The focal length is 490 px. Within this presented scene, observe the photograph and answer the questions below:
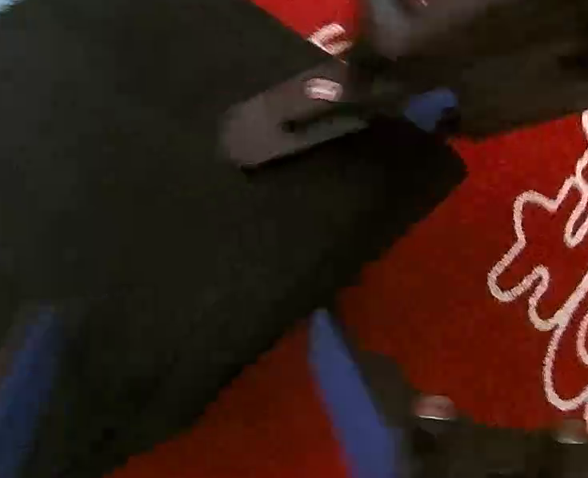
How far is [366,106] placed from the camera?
12.2cm

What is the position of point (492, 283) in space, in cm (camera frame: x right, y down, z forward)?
(8.7, 2.1, 20.4)

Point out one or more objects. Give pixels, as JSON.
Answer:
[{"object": "dark pants", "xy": [20, 154]}]

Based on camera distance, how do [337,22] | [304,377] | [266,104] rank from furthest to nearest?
[337,22] → [304,377] → [266,104]

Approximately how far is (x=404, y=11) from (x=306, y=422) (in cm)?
14.4

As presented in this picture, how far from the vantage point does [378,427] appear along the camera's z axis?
85mm

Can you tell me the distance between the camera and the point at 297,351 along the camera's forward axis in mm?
186

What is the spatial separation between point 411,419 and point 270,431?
101 millimetres

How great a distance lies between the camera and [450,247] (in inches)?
8.13

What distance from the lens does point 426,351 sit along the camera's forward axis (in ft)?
0.626

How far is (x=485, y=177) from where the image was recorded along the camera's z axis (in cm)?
22.0

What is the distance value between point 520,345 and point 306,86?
147 millimetres

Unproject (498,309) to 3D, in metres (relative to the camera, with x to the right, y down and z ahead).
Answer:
(0.090, 0.032, 0.201)

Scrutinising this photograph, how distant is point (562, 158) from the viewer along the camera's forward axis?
233 millimetres

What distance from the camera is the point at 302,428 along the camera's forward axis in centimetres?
17.6

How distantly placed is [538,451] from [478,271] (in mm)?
132

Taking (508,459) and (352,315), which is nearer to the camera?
(508,459)

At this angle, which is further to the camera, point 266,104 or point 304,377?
point 304,377
